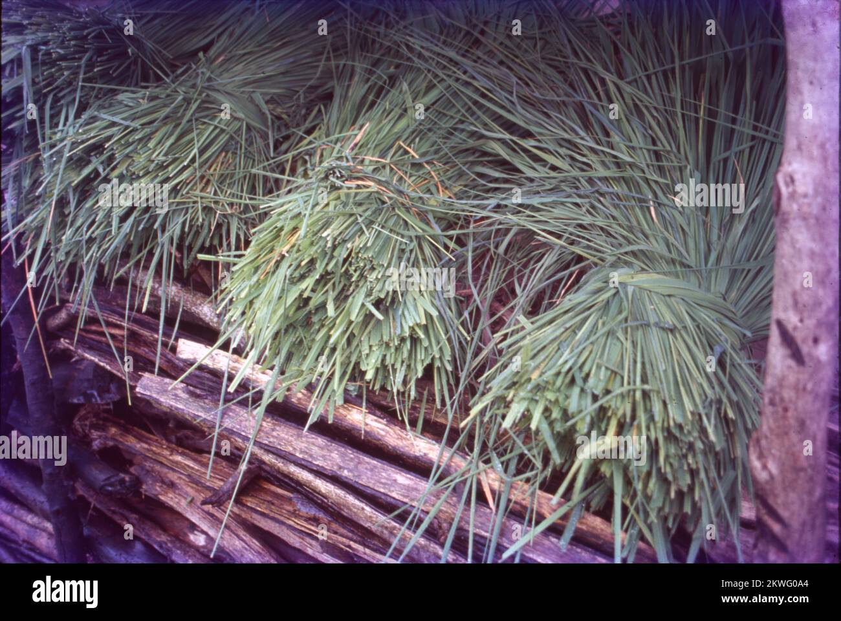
Checking: how far is the wooden log seen at (339, 463) from my camera right now?
910 mm.
Checking: how far is pixel (211, 156) from my camera right now?
1014 mm.
Checking: how far is pixel (699, 38) from my camera right now?
959 mm.
Checking: how far is pixel (351, 367) from my camera right now?
884 mm.
Checking: how far is pixel (65, 496) from my camera right now?
1076 mm.
If you stretched a string from the wooden log seen at (339, 463) straight to pixel (65, 496), how long would it be?
482 mm.
Estimate the distance that separates pixel (211, 156) and pixel (351, 367).
392 mm.
